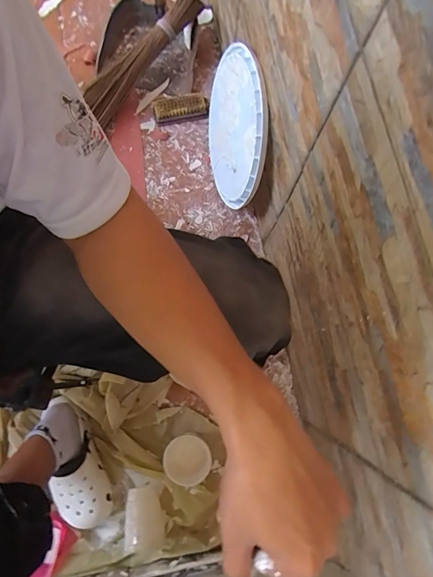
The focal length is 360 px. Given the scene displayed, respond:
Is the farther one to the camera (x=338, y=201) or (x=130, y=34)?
(x=130, y=34)

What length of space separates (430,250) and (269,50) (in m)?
0.463

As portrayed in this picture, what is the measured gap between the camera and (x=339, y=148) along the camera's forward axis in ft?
1.277

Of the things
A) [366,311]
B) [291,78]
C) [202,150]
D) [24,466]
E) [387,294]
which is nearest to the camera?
[387,294]

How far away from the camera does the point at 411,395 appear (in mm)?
338

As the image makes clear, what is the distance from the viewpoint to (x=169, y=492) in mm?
775

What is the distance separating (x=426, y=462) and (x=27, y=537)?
1.665 feet

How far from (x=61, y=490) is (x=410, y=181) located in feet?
2.683

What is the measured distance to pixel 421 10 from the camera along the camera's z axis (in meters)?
0.242

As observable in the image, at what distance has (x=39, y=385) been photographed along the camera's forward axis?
438 mm

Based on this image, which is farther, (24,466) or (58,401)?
(58,401)

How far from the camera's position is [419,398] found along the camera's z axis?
324 millimetres

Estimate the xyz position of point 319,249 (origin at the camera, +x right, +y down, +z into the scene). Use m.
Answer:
(0.144, -0.055, 0.509)

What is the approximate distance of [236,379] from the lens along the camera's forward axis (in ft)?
0.790

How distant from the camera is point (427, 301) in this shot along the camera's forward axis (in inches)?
11.33

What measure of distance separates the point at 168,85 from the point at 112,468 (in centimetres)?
93.8

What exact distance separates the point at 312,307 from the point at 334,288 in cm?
13.0

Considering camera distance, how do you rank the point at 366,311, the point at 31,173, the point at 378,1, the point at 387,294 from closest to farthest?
the point at 31,173 → the point at 378,1 → the point at 387,294 → the point at 366,311

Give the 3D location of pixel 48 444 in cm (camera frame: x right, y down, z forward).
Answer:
(-30.5, 28.4, 66.2)

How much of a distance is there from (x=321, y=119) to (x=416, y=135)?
0.179 metres

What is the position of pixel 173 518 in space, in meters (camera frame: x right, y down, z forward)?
(-0.089, 0.476, 0.751)

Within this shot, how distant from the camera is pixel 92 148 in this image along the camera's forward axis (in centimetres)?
26.5

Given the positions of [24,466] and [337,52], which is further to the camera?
[24,466]
